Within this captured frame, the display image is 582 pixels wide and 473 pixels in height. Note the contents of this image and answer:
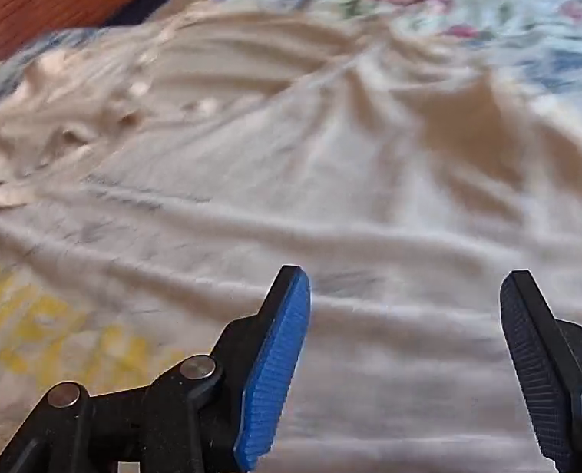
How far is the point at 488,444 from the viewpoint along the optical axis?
13.0 centimetres

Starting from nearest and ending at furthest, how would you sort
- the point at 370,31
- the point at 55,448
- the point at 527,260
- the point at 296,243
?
1. the point at 55,448
2. the point at 527,260
3. the point at 296,243
4. the point at 370,31

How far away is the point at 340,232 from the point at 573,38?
85.3 centimetres

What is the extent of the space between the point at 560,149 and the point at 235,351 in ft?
0.613

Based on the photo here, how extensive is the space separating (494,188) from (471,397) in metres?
0.103

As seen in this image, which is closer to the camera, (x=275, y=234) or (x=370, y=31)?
(x=275, y=234)

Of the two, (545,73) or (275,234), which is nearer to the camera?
(275,234)

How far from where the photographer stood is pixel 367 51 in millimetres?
298

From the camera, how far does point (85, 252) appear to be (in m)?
0.230

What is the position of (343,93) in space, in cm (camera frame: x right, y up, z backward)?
(3.0, 8.6, -27.6)

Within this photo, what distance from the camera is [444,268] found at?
0.185 meters

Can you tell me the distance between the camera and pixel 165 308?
0.201m

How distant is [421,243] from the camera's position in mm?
195

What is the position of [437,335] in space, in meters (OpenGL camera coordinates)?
(0.052, -0.038, -0.166)

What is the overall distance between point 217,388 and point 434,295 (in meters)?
0.120

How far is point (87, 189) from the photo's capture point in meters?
0.269

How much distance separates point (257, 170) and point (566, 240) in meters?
0.158

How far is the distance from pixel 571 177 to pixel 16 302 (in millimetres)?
285

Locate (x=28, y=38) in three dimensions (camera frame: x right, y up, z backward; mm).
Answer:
(-625, 403, -895)

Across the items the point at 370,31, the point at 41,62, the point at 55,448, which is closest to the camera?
the point at 55,448

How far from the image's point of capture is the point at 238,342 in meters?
0.090

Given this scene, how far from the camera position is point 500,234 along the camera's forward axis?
189 mm

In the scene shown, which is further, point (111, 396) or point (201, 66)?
point (201, 66)
